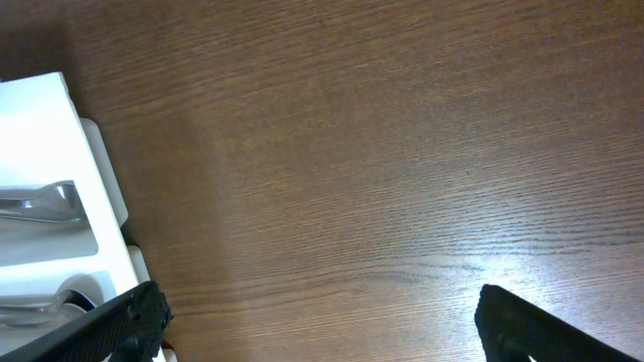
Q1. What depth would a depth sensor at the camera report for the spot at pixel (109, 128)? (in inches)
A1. 9.6 in.

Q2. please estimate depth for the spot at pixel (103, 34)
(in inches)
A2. 8.9 in.

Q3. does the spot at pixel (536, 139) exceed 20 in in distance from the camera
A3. No.

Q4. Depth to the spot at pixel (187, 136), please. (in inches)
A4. 9.5 in.

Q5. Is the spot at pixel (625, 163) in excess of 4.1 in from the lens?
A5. Yes.

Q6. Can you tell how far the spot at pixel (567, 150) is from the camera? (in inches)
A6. 8.8 in.

